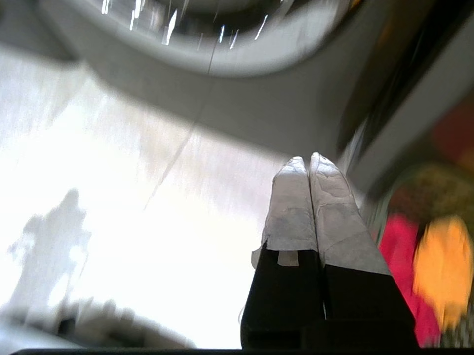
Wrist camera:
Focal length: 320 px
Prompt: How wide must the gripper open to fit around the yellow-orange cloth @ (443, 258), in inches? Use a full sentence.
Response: The width across the yellow-orange cloth @ (443, 258) works out to 4.2 inches.

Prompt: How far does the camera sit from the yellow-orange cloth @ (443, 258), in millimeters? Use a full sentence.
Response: The distance between the lens and the yellow-orange cloth @ (443, 258) is 601 millimeters.

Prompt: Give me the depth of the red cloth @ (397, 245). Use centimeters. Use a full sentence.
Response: In this image, the depth of the red cloth @ (397, 245) is roughly 62.4 centimeters.

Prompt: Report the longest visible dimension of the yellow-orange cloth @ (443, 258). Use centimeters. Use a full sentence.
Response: The estimated length of the yellow-orange cloth @ (443, 258) is 21.1 centimeters.

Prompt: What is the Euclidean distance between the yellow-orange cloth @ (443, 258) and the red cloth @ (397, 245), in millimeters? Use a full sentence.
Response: A string stretched from the yellow-orange cloth @ (443, 258) to the red cloth @ (397, 245) would measure 85 millimeters.

